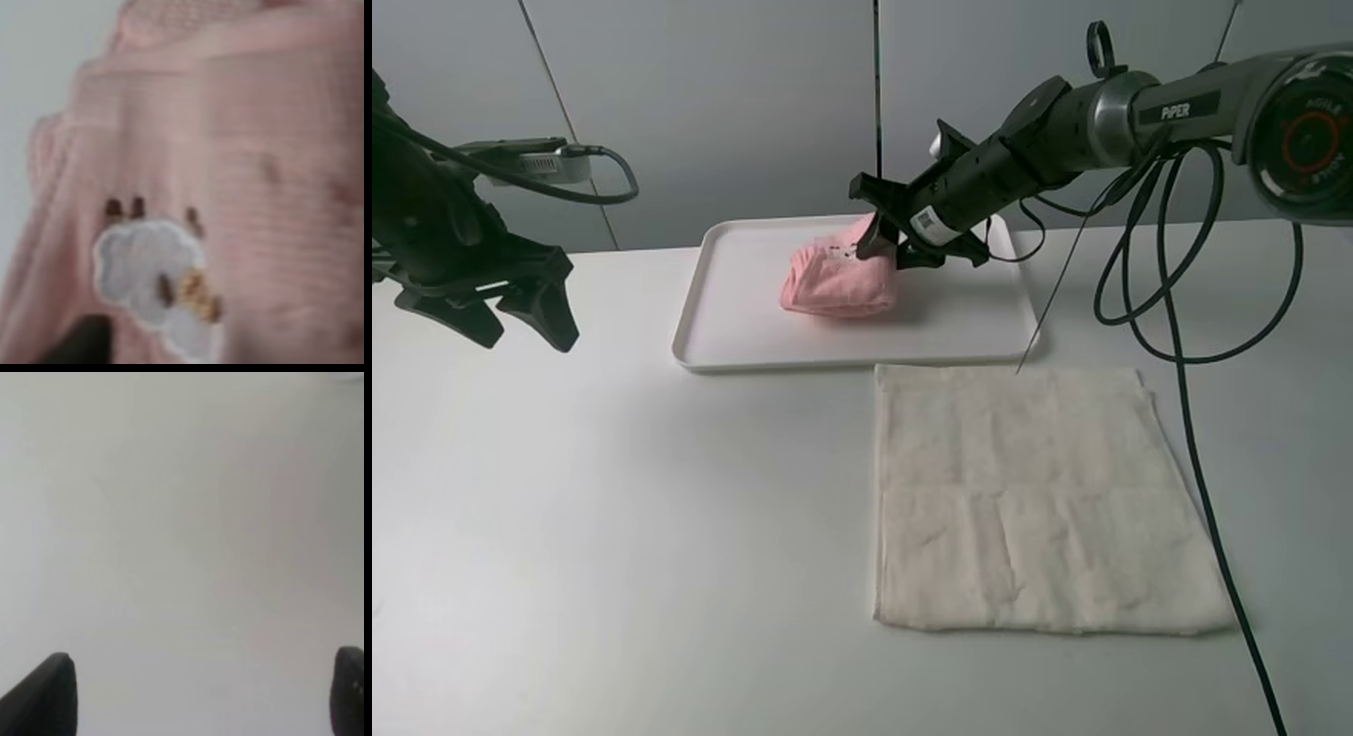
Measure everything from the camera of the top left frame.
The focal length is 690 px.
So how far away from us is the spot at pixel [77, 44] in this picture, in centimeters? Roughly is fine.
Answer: Depth: 22 cm.
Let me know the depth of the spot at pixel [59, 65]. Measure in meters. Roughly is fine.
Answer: Somewhere near 0.23 m.
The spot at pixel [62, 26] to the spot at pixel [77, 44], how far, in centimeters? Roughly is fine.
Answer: Looks like 1 cm.
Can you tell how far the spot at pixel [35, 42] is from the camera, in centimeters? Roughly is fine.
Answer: It's roughly 24 cm from the lens.
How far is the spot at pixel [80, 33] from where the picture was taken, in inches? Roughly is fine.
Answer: Somewhere near 9 in.
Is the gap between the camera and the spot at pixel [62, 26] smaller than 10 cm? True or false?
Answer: False.
